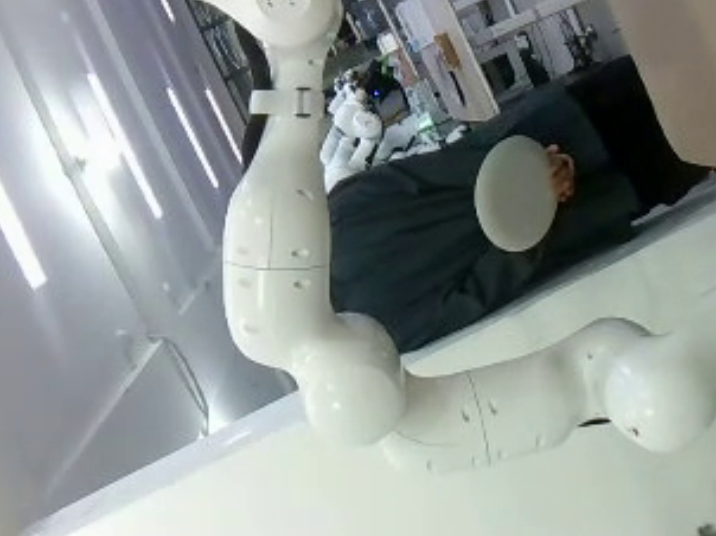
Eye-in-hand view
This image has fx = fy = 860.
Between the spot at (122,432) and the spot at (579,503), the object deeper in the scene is the spot at (122,432).
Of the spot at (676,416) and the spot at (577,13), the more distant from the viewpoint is the spot at (577,13).
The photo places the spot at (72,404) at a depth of 3.0 meters.
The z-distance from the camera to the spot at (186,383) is 4.1 meters.
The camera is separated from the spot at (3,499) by 2.2 meters.
